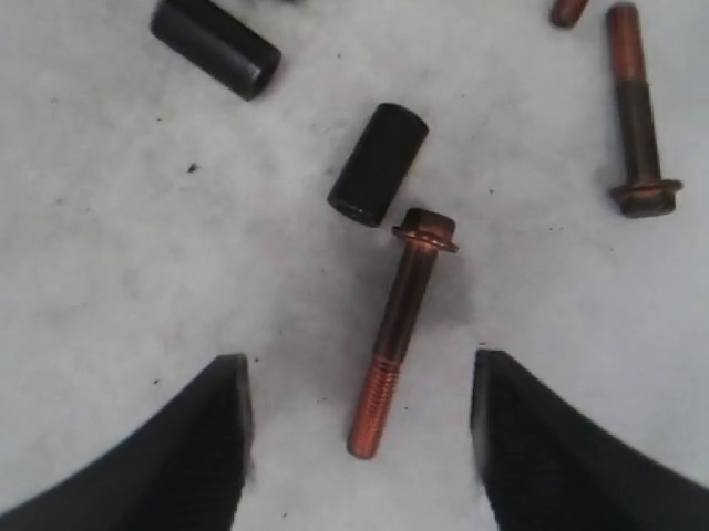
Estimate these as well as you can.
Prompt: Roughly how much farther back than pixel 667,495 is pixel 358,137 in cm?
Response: The distance from the camera to pixel 358,137 exceeds that to pixel 667,495 by 13.2cm.

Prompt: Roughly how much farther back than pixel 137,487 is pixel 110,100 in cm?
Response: The distance from the camera to pixel 110,100 exceeds that to pixel 137,487 by 11.3cm.

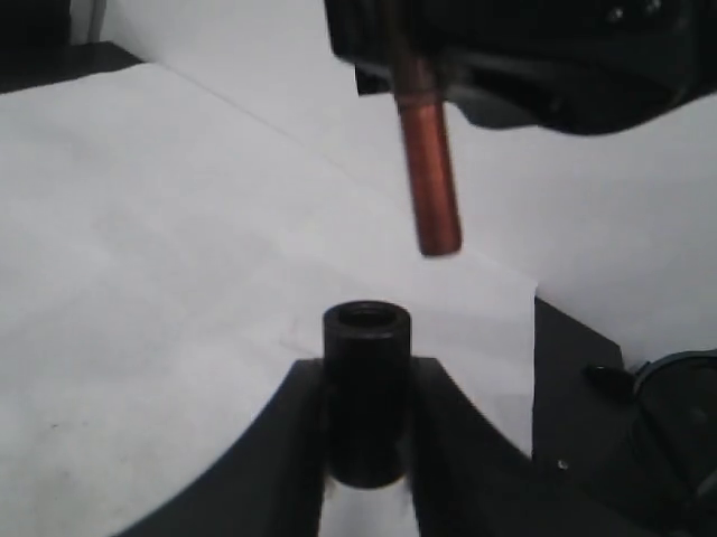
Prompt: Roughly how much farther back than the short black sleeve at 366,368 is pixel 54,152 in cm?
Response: The distance from the camera to pixel 54,152 exceeds that to the short black sleeve at 366,368 by 37.2cm.

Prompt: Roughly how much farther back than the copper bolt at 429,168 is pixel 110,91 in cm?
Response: The distance from the camera to pixel 110,91 exceeds that to the copper bolt at 429,168 by 45.3cm.

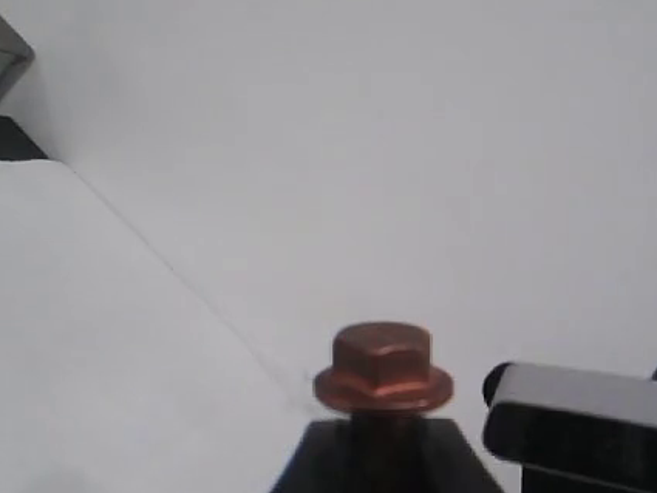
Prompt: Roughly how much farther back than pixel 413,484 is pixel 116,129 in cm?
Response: The distance from the camera to pixel 116,129 exceeds that to pixel 413,484 by 61.7cm.

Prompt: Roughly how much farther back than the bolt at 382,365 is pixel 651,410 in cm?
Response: The distance from the camera to pixel 651,410 exceeds that to the bolt at 382,365 by 10.6cm.

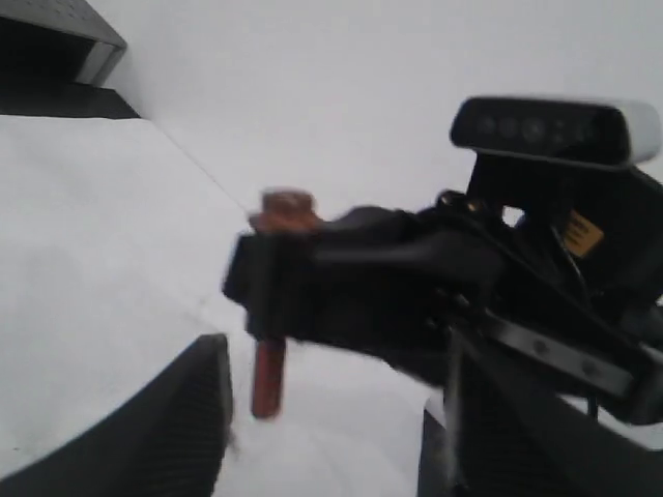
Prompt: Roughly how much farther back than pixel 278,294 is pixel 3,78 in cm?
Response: The distance from the camera to pixel 3,78 exceeds that to pixel 278,294 by 38.6cm.

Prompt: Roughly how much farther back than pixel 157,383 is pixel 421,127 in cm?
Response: The distance from the camera to pixel 421,127 exceeds that to pixel 157,383 by 53.1cm.

